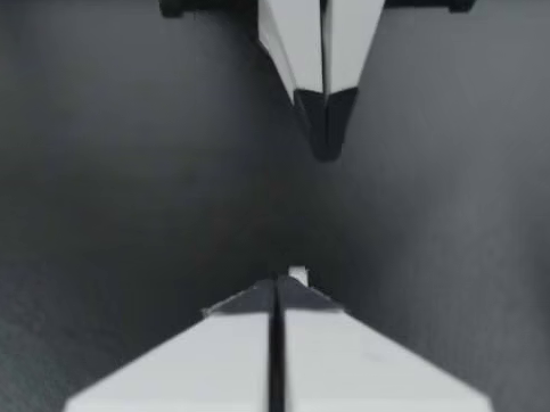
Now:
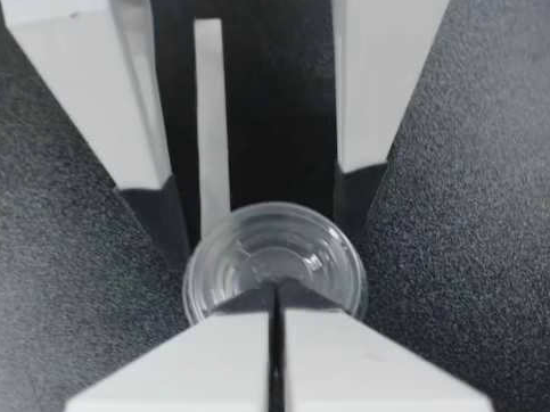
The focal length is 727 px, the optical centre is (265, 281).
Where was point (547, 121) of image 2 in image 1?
[518, 332]
